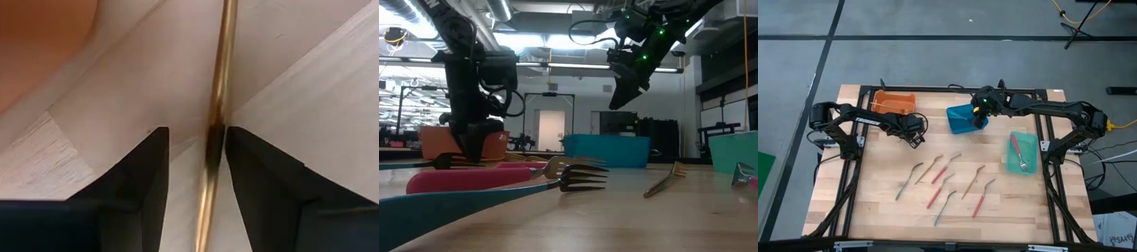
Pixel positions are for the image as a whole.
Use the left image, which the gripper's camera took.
1. Would the tool's pointing direction hit within 20 mm of the gold fork at (221, 54)?
[A] Yes [B] No
B
2. The gold fork at (221, 54) — depth?
[A] 104 mm [B] 159 mm [C] 243 mm
A
